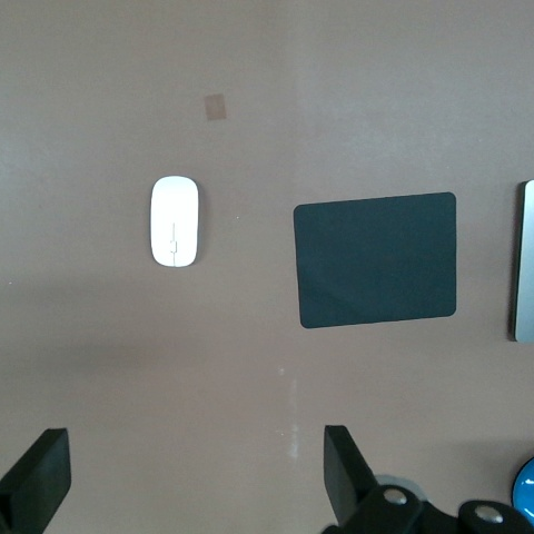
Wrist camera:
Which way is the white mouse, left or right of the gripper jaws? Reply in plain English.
My answer: left.
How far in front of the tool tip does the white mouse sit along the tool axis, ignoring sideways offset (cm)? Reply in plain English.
38.3 centimeters forward.
